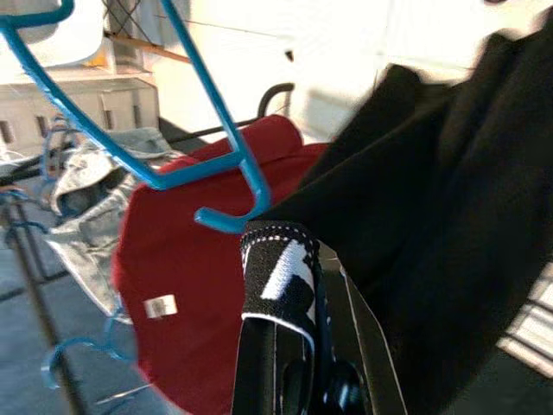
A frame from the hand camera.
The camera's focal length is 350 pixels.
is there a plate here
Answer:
no
